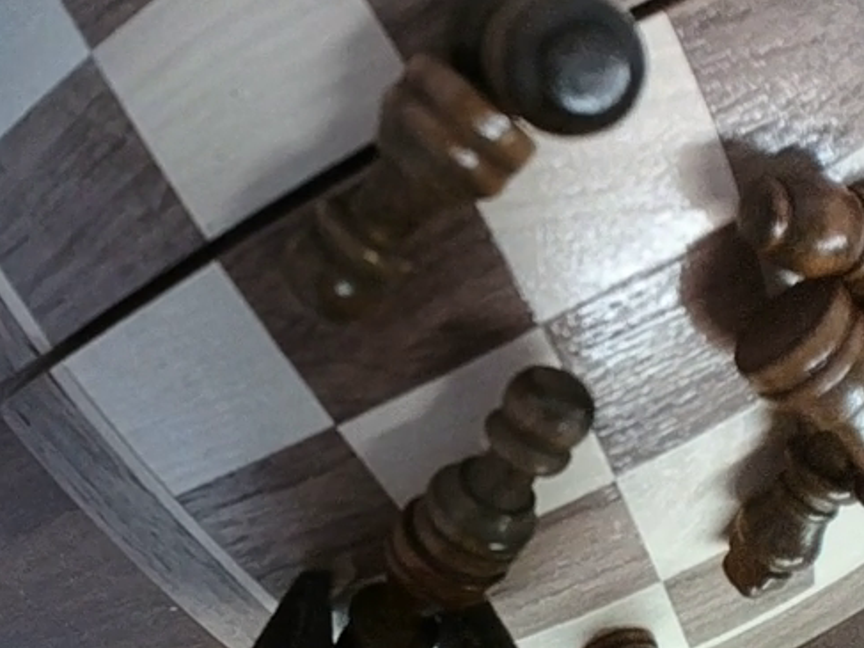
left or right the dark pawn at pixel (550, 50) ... right
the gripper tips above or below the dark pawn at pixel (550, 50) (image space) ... below
